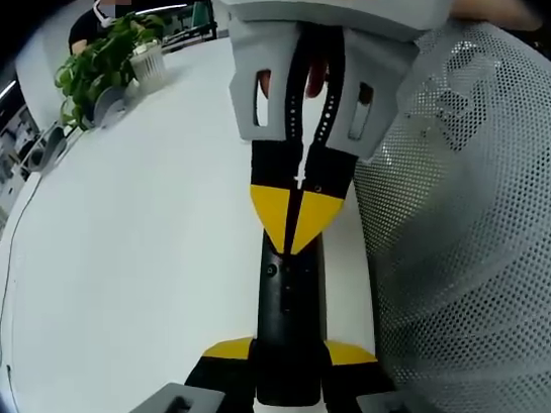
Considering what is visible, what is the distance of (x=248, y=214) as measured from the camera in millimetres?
175

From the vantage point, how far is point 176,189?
201 mm

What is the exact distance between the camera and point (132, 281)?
14.5 centimetres

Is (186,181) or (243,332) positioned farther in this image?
(186,181)

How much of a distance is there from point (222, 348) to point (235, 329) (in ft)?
0.126

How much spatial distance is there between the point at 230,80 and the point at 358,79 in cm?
40.1

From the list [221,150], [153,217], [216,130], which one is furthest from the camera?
[216,130]

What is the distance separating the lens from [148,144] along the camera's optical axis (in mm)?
265

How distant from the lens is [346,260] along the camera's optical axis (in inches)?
5.69

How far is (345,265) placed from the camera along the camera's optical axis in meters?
0.142

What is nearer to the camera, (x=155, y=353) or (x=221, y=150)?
(x=155, y=353)

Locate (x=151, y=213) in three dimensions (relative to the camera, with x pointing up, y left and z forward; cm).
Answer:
(-0.3, 12.3, 18.6)

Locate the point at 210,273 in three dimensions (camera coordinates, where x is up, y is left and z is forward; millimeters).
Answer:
(-48, 48, 146)

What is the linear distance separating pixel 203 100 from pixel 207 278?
313mm

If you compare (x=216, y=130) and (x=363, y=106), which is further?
(x=216, y=130)

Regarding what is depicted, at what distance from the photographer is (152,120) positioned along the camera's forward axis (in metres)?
0.315

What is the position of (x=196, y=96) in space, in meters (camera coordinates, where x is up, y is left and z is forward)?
(0.213, 0.151, 0.348)

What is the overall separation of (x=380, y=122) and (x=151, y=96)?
54.3 cm

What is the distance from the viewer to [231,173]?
0.206 m

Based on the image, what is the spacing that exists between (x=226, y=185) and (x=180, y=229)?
2.33 inches

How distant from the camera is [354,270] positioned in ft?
0.457

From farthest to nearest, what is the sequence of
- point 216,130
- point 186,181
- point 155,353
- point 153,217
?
point 216,130 → point 186,181 → point 153,217 → point 155,353

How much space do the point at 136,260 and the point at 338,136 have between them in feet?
0.595
